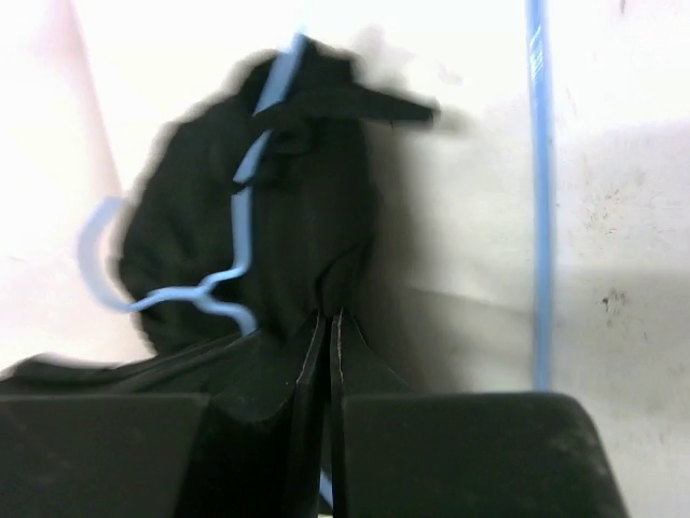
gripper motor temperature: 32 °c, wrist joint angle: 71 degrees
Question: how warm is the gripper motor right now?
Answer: 32 °c

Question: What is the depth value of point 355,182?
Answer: Roughly 16.9 centimeters

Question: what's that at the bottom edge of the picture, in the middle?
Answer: it's the robot's own dark gripper, with its two fingers close together.

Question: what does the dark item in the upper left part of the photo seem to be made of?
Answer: soft black fabric

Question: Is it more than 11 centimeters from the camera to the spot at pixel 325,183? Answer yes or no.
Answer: Yes

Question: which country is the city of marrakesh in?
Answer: morocco

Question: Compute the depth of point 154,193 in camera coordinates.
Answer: Roughly 22.5 centimeters

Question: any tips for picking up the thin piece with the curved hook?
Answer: grip it gently so it doesn't bend

